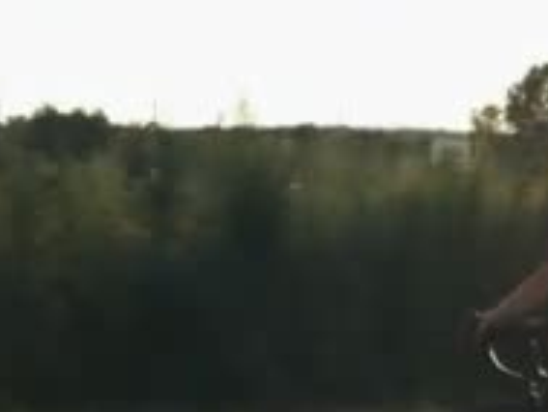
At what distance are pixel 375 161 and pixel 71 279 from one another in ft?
11.9

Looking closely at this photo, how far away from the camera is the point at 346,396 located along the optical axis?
24953mm

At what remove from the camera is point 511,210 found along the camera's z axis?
26105 mm

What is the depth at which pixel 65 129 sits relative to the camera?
999 inches

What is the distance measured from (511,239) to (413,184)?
1.10 metres

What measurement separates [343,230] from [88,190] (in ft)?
8.22

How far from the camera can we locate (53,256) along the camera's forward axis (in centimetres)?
2463

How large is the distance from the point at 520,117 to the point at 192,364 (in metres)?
4.87

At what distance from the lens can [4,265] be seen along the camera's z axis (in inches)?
965

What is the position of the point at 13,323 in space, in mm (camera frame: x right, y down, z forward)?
(-2339, 1058, 24281)

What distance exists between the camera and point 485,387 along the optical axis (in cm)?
2483

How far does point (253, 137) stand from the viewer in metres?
25.6

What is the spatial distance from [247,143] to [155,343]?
2123mm

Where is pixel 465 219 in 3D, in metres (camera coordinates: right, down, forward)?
(1.86, 0.13, 25.97)

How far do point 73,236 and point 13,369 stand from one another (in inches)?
53.9

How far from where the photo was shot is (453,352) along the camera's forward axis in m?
25.3

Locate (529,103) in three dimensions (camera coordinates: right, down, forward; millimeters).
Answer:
(2658, -1077, 27794)

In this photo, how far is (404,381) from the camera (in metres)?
25.1
